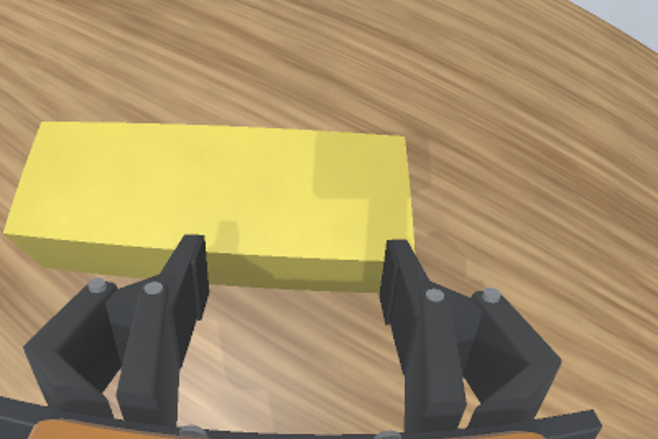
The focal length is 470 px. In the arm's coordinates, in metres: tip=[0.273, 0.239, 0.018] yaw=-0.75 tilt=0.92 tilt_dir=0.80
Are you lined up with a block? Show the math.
Block: pixel (219, 191)
Going straight down, the gripper lands at: (289, 316)
Error right in the picture ≈ -0.029 m
Error up in the picture ≈ 0.039 m
Picture right, in the arm's axes = (cos(yaw), sin(yaw)) = (cos(-0.75), sin(-0.75)) = (0.732, -0.682)
Picture up, in the arm's axes = (-sin(yaw), cos(yaw)) = (0.682, 0.732)
Move = error right × picture right + error up × picture up = -0.029 × (0.732, -0.682) + 0.039 × (0.682, 0.732) = (0.005, 0.048) m
New position = tip + move = (0.273, 0.239) + (0.005, 0.048) = (0.278, 0.287) m
Length of the move = √(0.005² + 0.048²) = 0.048 m
Lined up (within 0.02 m)? 0.048 ≥ 0.02, so no
